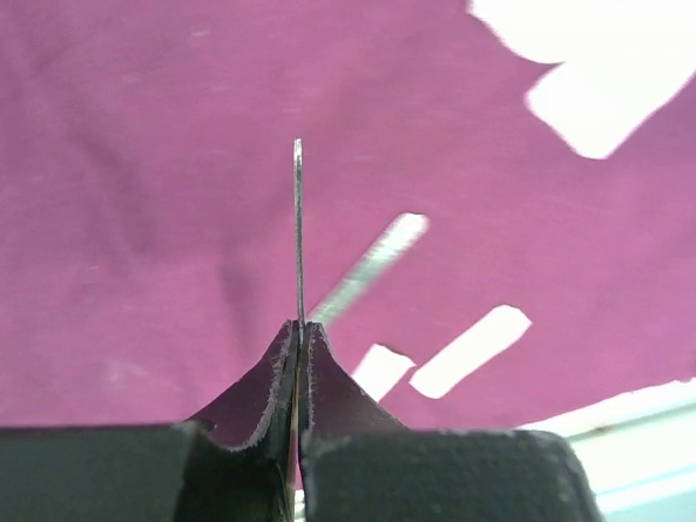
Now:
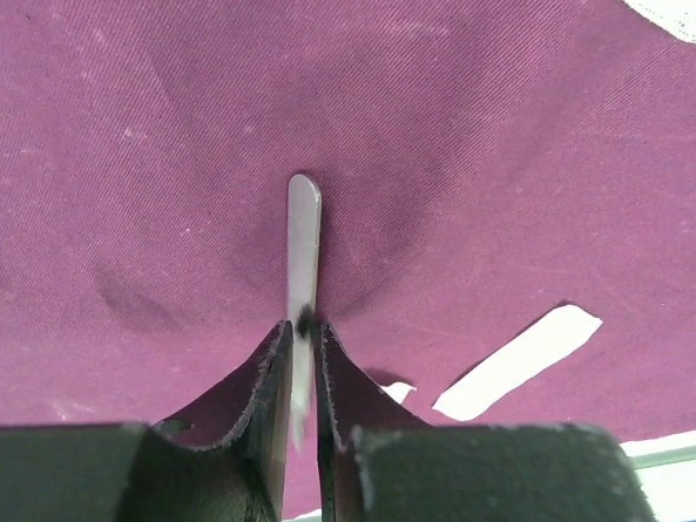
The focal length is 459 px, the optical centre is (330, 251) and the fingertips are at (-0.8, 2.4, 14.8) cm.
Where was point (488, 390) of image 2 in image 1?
[451, 371]
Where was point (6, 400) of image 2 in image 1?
[70, 355]
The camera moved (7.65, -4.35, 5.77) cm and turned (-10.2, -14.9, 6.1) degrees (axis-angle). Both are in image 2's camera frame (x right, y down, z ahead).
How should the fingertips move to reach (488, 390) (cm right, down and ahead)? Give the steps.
Same point in image 1: (451, 371)
Lens distortion: small
With the camera's turn undone = (451, 371) rotated by (10.2, 14.9, -6.1) degrees = (595, 274)
Parallax in y = 274 - 390 = -116 px
Pixels from centre = 274 - 251 = 23 px
Depth = (focal length * move down - pixels from centre * move ahead) / parallax = (459 * (-4.35) - 23 * 5.77) / (-116) = (-1996.65 - 132.71) / (-116) = -2129.36 / (-116) = 18.4 cm
Right of the camera = (x - centre x) * depth / focal length = (488 - 330) * 18.4 / 459 = 6.3 cm
Down from the camera = (y - centre y) * depth / focal length = (390 - 251) * 18.4 / 459 = 5.6 cm
From the fingertips = (right, down, depth) - fingertips = (6.3, 5.6, 18.4) - (-0.8, 2.4, 14.8) = (7.1, 3.2, 3.6) cm
Between the fingers? no
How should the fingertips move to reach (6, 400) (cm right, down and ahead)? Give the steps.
Same point in image 1: (70, 355)
Lens distortion: small
With the camera's turn undone = (70, 355) rotated by (10.2, 14.9, -6.1) degrees = (221, 283)
Parallax in x = 221 - 6 = 215 px
Pixels from centre = 221 - 330 = -109 px
Depth = (focal length * move right - pixels from centre * move ahead) / parallax = (459 * 7.65 - (-109) * 5.77) / 215 = (3511.35 - (-628.93)) / 215 = 4140.28 / 215 = 19.3 cm
Right of the camera: about -13.8 cm
Down from the camera: about 6.4 cm
From the fingertips = (right, down, depth) - fingertips = (-13.8, 6.4, 19.3) - (-0.8, 2.4, 14.8) = (-13.0, 4.0, 4.5) cm
Between the fingers? no
